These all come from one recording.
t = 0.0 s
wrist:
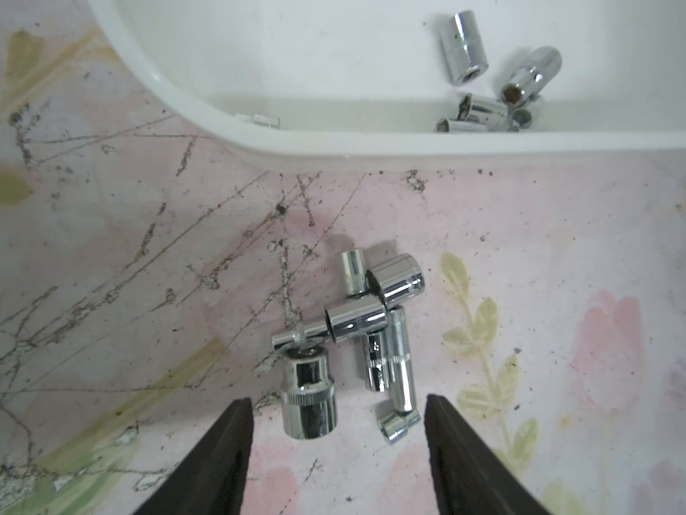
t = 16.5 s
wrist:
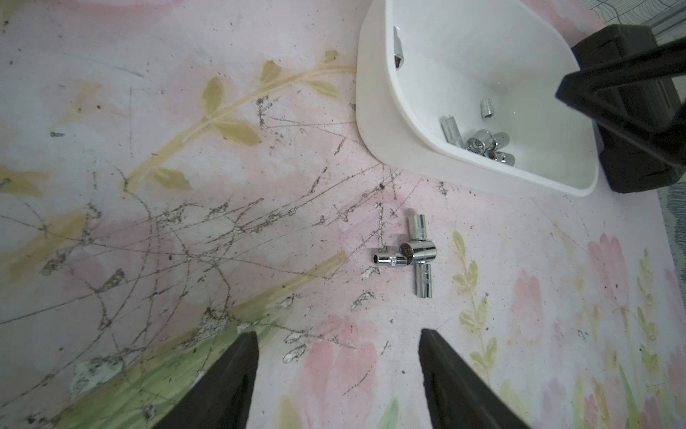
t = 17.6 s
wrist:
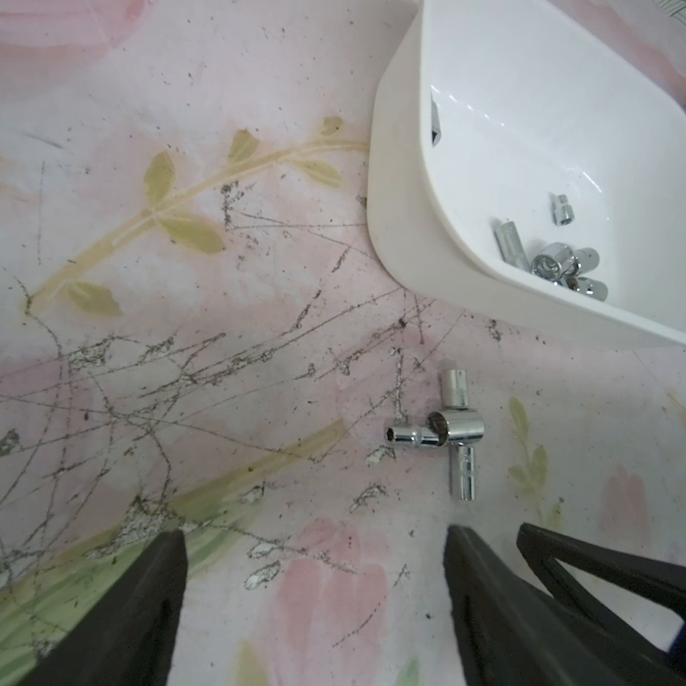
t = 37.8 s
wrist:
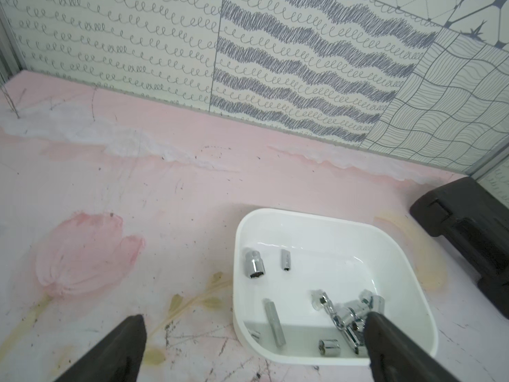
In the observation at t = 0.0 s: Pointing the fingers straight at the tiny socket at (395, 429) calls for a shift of 2.6 cm right and 4.3 cm down.
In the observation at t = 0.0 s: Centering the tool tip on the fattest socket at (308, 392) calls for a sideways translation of 1.3 cm left.
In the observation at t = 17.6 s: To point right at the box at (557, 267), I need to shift 15.9 cm right and 1.0 cm up.
